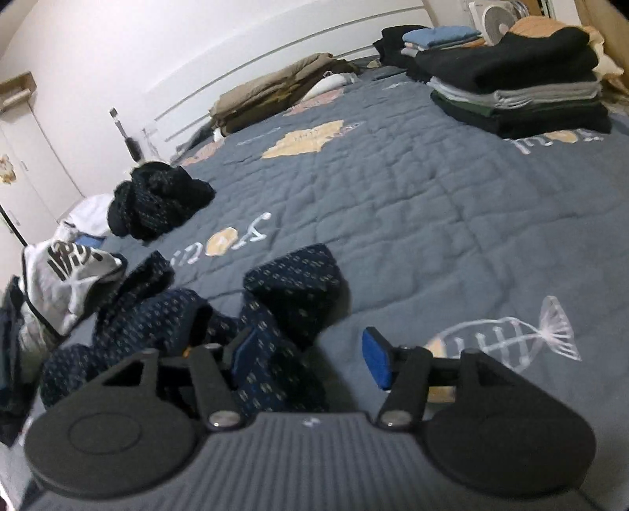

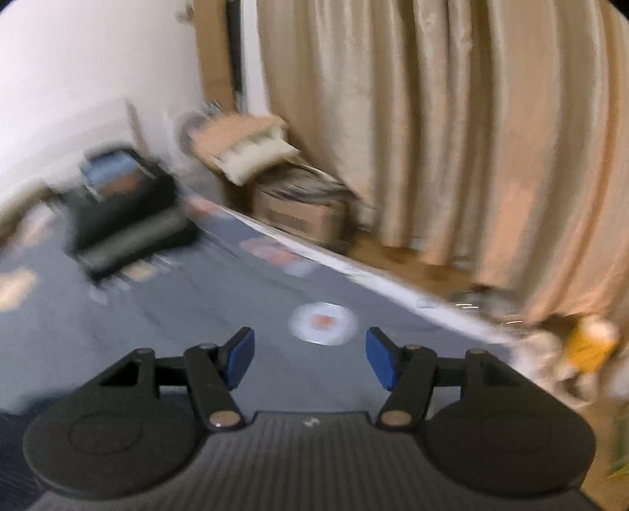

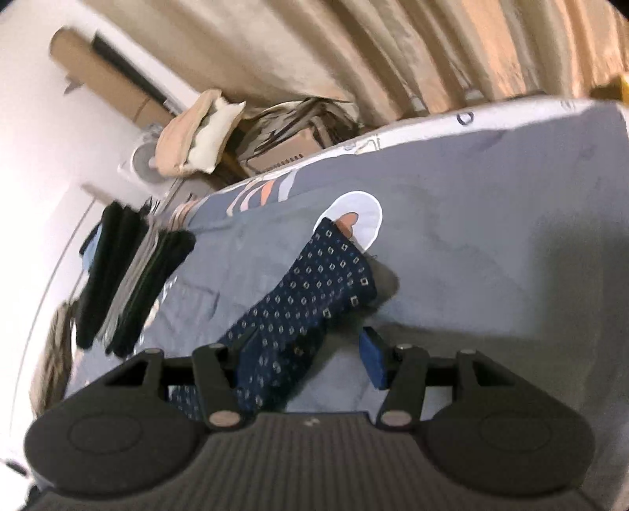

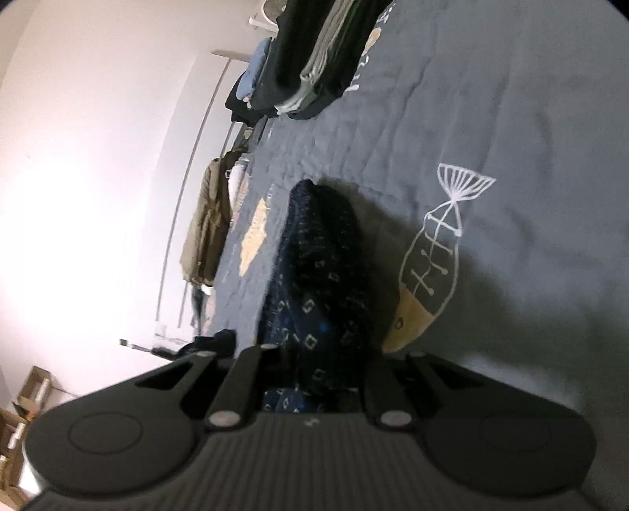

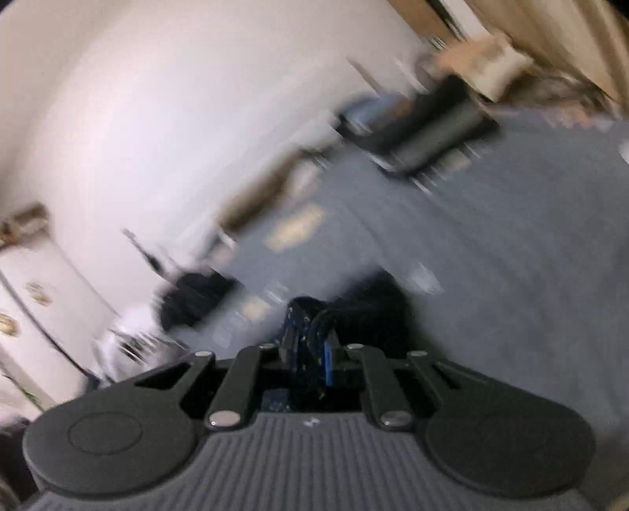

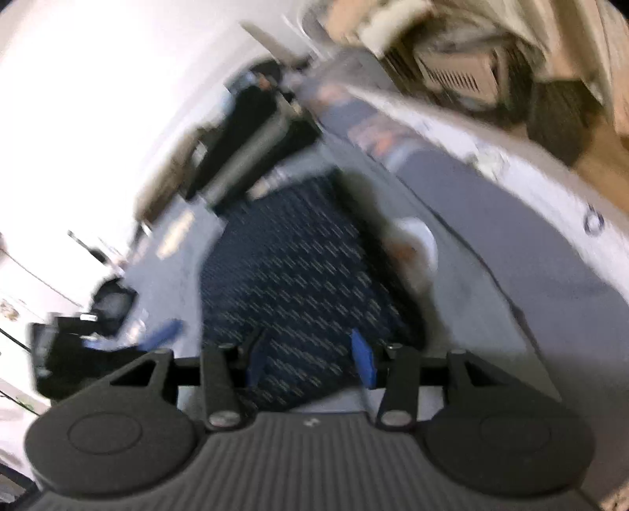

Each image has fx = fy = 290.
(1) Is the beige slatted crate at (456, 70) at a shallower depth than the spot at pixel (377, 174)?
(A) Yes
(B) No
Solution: (B) No
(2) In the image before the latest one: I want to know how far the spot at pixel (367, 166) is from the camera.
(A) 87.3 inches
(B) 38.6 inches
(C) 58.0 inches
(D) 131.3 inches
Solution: (B) 38.6 inches
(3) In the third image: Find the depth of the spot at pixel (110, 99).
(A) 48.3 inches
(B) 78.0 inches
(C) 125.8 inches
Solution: (A) 48.3 inches
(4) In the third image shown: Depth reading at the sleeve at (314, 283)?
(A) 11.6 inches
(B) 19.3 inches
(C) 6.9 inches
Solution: (C) 6.9 inches
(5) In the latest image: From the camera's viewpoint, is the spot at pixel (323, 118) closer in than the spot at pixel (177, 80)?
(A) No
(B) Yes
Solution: (B) Yes
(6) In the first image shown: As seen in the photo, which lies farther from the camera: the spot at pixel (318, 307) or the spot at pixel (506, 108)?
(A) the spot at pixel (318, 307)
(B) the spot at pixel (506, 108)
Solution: (B) the spot at pixel (506, 108)
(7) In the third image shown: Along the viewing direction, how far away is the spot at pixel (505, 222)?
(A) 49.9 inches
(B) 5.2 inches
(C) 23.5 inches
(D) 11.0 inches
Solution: (B) 5.2 inches
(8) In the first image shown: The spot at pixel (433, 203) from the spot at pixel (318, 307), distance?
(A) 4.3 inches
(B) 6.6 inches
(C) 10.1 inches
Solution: (B) 6.6 inches
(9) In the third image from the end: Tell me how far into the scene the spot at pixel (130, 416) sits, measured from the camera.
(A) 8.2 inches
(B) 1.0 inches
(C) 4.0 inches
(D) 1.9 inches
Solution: (D) 1.9 inches
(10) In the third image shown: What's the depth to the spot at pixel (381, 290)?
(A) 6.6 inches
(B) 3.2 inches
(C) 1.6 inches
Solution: (A) 6.6 inches
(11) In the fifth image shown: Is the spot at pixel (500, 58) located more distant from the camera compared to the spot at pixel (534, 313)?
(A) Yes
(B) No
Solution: (A) Yes
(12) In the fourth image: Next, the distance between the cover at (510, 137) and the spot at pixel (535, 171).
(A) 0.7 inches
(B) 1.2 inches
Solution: (B) 1.2 inches
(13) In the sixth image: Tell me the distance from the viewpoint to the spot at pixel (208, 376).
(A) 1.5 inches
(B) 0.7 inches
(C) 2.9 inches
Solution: (C) 2.9 inches
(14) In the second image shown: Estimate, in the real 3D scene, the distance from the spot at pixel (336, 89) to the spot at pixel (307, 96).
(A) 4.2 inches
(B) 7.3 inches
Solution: (B) 7.3 inches
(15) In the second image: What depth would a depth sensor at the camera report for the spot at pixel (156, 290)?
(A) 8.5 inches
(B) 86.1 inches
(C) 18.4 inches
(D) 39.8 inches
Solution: (C) 18.4 inches
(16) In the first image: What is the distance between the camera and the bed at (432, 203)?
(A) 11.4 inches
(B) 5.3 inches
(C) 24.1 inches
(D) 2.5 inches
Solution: (A) 11.4 inches
